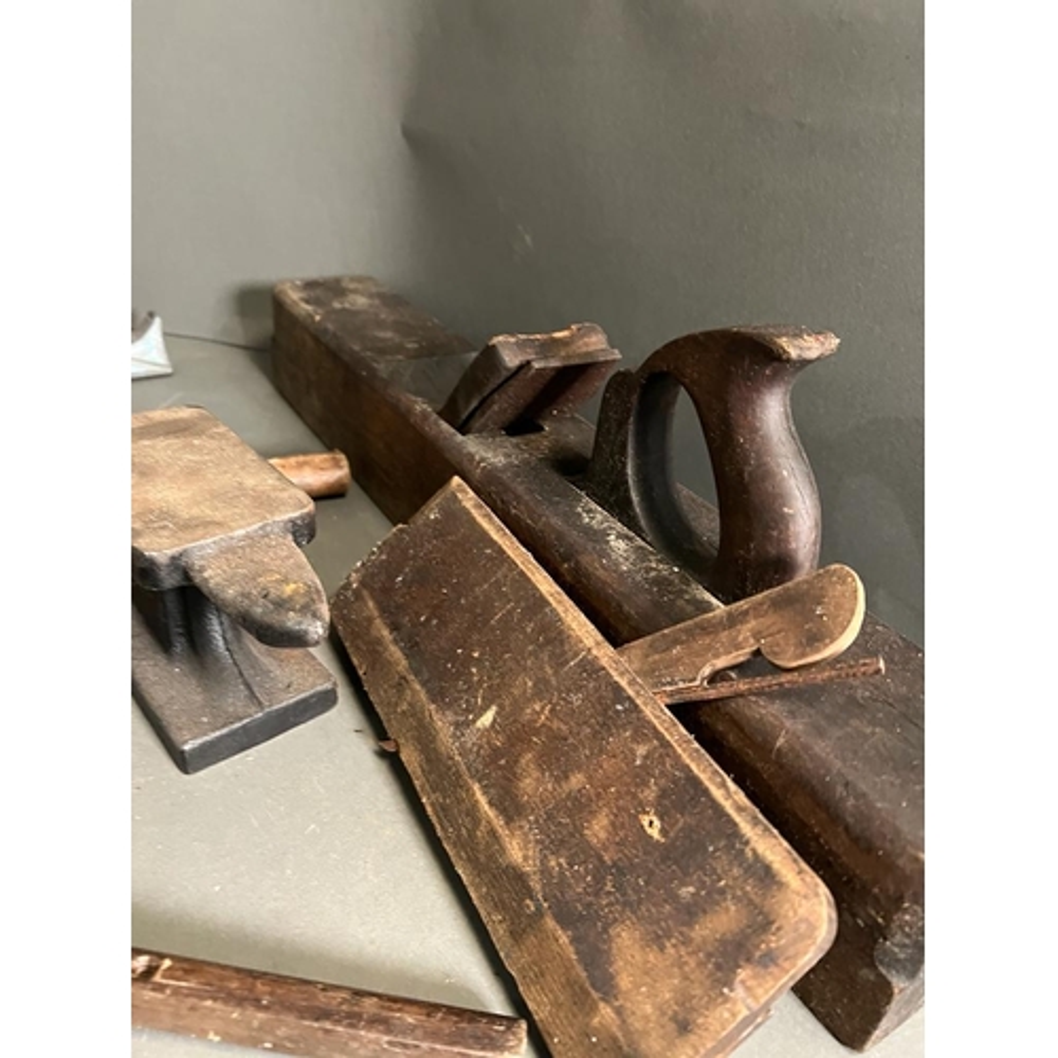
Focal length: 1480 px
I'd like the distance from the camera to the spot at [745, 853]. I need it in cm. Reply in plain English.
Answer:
The photo places the spot at [745, 853] at a depth of 51.6 cm.
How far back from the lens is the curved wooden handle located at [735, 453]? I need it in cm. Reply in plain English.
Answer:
Seen from the camera, the curved wooden handle located at [735, 453] lies at a depth of 61.2 cm.
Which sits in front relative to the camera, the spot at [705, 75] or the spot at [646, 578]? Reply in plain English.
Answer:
Comparing the spot at [705, 75] with the spot at [646, 578], the nearer to the camera is the spot at [646, 578].
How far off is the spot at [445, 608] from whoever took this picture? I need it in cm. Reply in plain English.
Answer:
The depth of the spot at [445, 608] is 63.9 cm.
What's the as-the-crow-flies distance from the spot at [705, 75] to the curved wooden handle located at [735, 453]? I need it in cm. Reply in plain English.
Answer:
The vector from the spot at [705, 75] to the curved wooden handle located at [735, 453] has a length of 26.0 cm.
